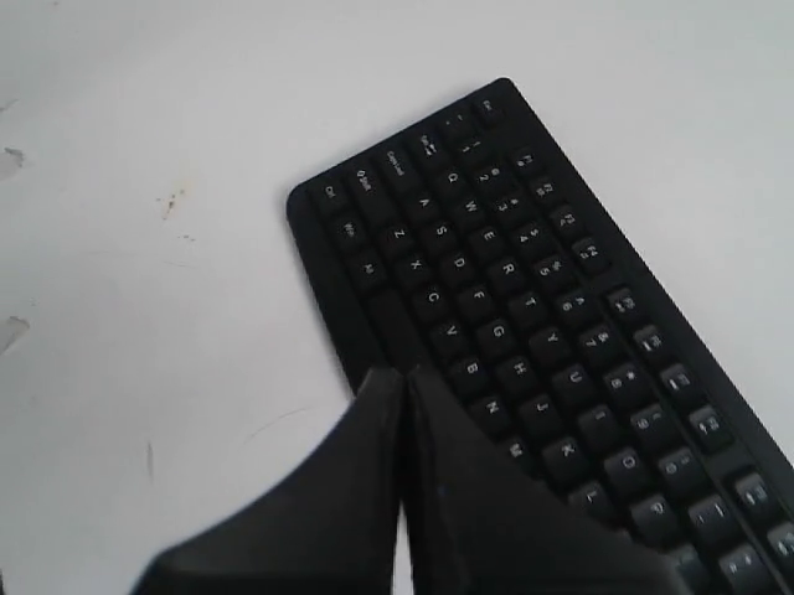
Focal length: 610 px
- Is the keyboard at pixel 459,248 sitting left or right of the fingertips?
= right
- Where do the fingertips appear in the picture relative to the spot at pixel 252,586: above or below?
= above
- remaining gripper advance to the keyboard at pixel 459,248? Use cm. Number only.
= 18.2
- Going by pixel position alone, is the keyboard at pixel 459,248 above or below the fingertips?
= above
